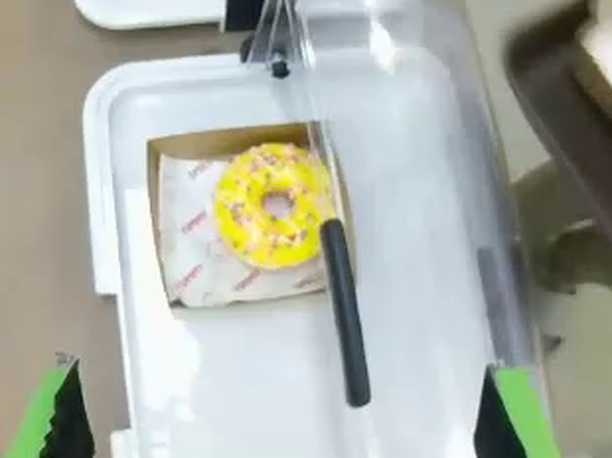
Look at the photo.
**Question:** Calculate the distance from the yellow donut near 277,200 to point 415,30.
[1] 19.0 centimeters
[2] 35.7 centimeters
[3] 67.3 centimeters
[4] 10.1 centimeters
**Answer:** 1

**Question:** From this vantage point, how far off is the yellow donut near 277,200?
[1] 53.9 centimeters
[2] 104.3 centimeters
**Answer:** 1

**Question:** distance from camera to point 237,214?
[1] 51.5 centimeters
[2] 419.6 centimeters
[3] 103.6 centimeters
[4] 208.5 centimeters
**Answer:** 1

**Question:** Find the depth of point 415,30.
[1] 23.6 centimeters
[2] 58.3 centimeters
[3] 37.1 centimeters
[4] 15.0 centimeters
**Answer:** 2

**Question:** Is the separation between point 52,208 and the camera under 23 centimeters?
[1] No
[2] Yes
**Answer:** 1

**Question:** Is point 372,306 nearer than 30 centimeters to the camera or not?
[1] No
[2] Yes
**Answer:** 1

